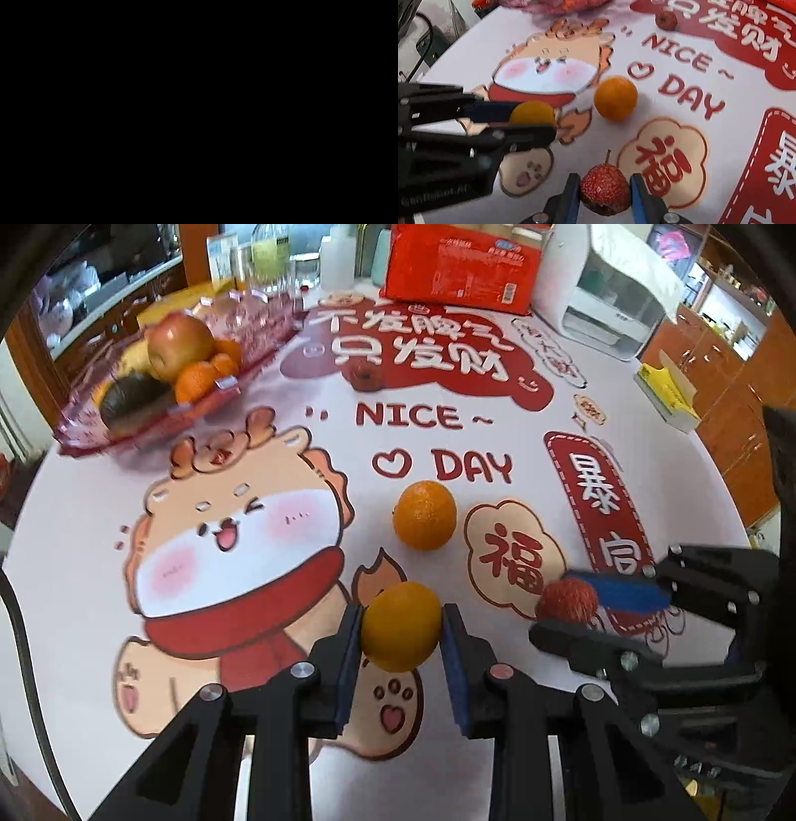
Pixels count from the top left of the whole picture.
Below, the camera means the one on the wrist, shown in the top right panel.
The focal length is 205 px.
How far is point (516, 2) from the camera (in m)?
0.31
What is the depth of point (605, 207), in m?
0.10
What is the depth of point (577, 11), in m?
0.33
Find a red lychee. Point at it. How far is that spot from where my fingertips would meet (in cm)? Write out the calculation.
Where the fingertips would meet: pixel (606, 182), depth ≈ 12.9 cm
Red lychee: pixel (605, 188), depth ≈ 10.2 cm
Ahead = object depth − fingertip depth = 10.2 − 12.9 = -2.7 cm
Right of the fingertips ≈ -0.1 cm
Down from the fingertips ≈ -0.4 cm
Total distance = √(ahead² + right² + down²) = √((-2.7)² + (-0.1)² + (-0.4)²) = 2.7 cm
